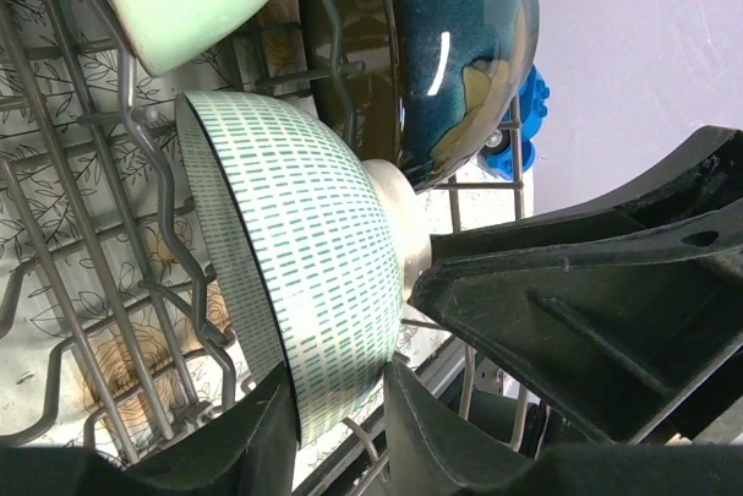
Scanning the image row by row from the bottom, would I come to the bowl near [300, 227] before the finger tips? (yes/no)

no

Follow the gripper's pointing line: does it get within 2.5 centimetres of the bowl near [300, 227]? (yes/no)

no

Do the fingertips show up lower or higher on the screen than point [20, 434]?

higher

